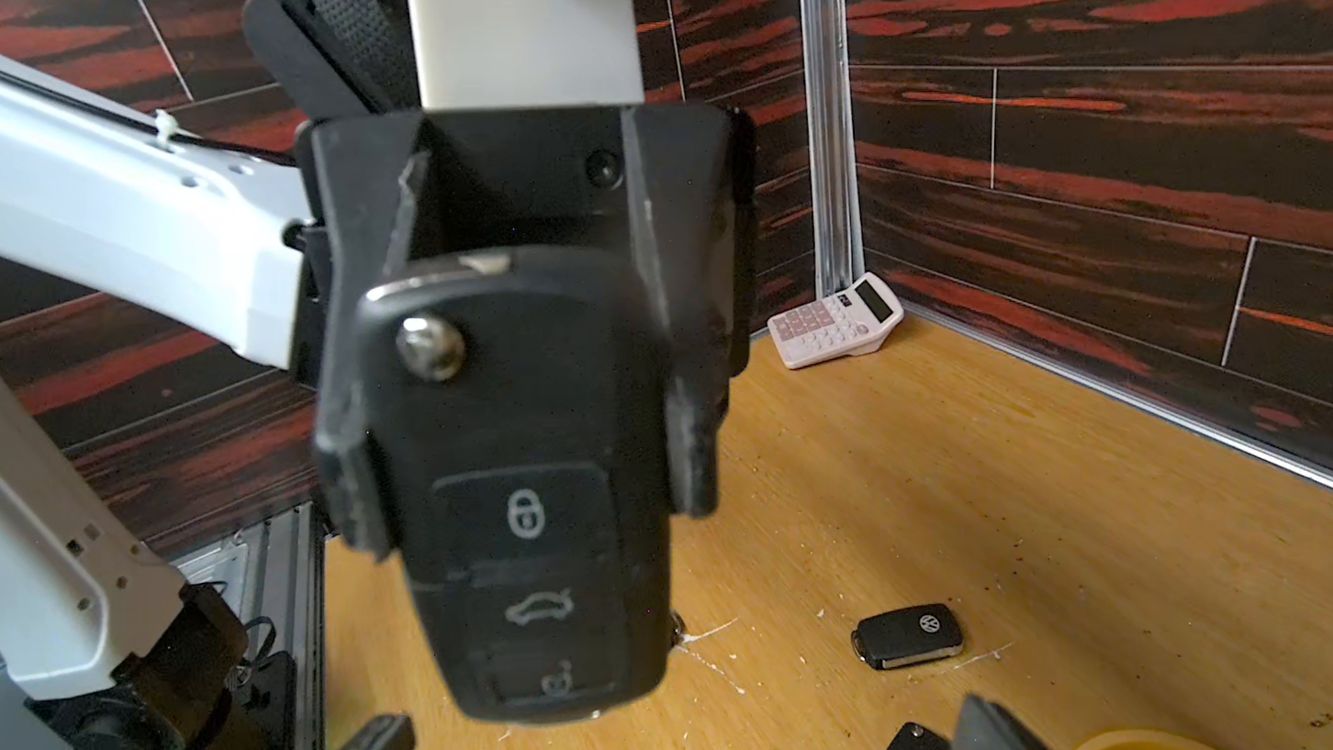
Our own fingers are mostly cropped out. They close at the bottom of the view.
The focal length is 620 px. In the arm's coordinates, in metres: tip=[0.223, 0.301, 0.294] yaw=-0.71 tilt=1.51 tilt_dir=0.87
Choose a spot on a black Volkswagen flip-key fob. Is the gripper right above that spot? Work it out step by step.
Black Volkswagen flip-key fob: at (532, 571)
Going straight down, the gripper lands at: (675, 741)
Error right in the picture ≈ -0.011 m
Error up in the picture ≈ -0.002 m
Picture right, in the arm's axes = (cos(yaw), sin(yaw)) = (cos(-0.71), sin(-0.71)) = (0.758, -0.652)
Picture up, in the arm's axes = (-sin(yaw), cos(yaw)) = (0.652, 0.758)
Move = error right × picture right + error up × picture up = -0.011 × (0.758, -0.652) + (-0.002) × (0.652, 0.758) = (-0.010, 0.006) m
New position = tip + move = (0.223, 0.301) + (-0.010, 0.006) = (0.213, 0.307) m
Length of the move = √((-0.010)² + 0.006²) = 0.012 m
Lined up (within 0.02 m)? 0.012 < 0.02, so yes
